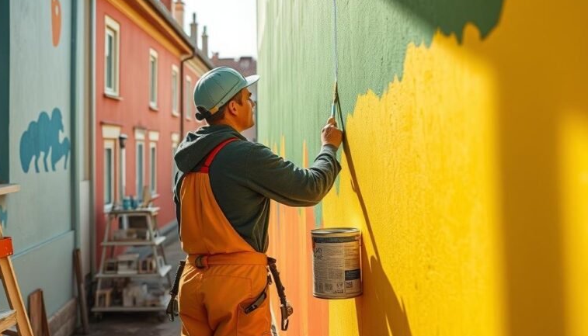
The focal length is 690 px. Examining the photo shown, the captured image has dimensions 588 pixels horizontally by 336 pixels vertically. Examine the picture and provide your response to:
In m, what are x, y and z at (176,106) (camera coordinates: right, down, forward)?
(-3.71, -1.94, 21.67)

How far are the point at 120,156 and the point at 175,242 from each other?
262 inches

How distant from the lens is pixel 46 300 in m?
7.95

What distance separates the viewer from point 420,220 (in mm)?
1467

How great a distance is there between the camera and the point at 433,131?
4.41ft

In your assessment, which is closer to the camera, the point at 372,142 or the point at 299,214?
the point at 372,142

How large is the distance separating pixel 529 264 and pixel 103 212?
36.6 feet

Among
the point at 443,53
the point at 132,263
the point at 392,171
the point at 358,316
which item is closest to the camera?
the point at 443,53

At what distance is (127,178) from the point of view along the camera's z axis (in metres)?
14.2

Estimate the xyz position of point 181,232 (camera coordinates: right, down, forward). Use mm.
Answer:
(-525, 300, 3212)

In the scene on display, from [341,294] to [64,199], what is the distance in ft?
22.9

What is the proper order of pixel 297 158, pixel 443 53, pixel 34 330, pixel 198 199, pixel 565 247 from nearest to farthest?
1. pixel 565 247
2. pixel 443 53
3. pixel 198 199
4. pixel 297 158
5. pixel 34 330

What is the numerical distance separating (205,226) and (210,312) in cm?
37

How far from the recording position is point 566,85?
2.78 ft

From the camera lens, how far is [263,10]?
10.9 m

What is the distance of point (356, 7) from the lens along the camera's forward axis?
2.15 m

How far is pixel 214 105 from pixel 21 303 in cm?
240

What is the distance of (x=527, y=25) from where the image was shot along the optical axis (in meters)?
0.93

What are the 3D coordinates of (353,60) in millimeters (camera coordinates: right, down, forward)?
(196, -354, 2267)

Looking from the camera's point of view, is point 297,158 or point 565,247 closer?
point 565,247

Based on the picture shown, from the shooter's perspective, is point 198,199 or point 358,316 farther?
point 198,199

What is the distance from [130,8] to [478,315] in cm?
1371

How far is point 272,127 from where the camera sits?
30.9 feet
